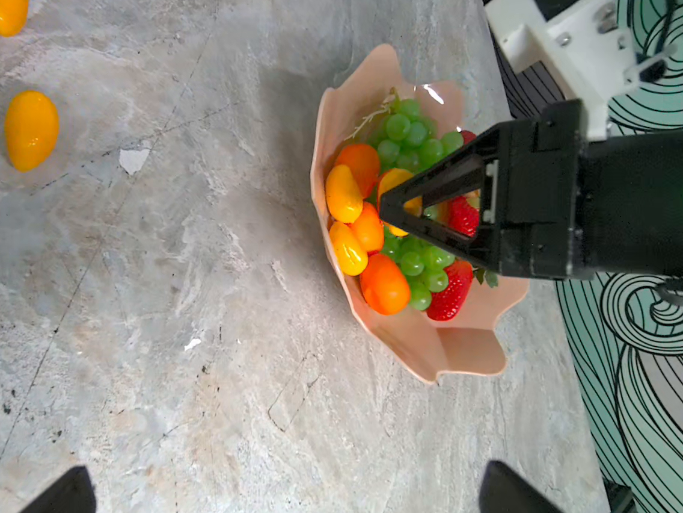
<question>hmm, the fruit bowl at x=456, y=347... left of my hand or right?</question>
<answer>To reach the fruit bowl, the hand has to go right.</answer>
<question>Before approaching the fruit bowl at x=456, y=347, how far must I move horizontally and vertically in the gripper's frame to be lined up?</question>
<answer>The sideways and vertical offset from the gripper's axis to the fruit bowl at x=456, y=347 is 5.1 inches right and 4.7 inches down.</answer>
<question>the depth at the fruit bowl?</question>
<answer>The image puts the fruit bowl at a depth of 12.4 inches.</answer>
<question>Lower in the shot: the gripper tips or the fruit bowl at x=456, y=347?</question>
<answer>The gripper tips are lower in the shot.</answer>
